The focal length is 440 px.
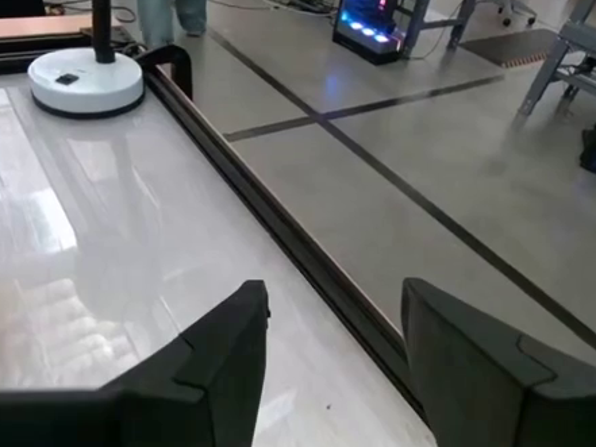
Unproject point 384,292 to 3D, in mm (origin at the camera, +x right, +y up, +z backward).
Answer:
(293, -234, -1489)

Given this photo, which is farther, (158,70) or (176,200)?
(158,70)

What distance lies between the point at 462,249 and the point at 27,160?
1603 millimetres

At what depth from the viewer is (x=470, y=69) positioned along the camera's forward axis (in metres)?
3.25

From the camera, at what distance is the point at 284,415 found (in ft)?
0.91

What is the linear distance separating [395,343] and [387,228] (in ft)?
4.78

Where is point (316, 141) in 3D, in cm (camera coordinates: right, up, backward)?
(9.2, 40.3, -215.4)

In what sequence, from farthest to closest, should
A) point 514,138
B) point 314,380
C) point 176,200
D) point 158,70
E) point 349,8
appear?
1. point 349,8
2. point 514,138
3. point 158,70
4. point 176,200
5. point 314,380

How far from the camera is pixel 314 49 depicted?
3.06m

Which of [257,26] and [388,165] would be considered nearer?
[388,165]

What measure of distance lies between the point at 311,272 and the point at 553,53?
291.9 centimetres

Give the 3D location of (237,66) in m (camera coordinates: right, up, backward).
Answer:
(-0.370, 0.952, -2.664)

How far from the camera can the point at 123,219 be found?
387mm

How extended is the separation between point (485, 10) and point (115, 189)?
489.1 cm

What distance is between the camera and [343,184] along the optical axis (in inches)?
75.45

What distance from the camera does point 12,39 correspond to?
574 millimetres

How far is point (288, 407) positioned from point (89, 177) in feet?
0.95

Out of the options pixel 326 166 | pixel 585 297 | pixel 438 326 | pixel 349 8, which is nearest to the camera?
pixel 438 326

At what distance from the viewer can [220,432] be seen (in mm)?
63

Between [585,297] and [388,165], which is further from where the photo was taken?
[388,165]

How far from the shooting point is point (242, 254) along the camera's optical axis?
14.80 inches

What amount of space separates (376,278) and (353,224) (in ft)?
0.90

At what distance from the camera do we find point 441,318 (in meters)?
0.08
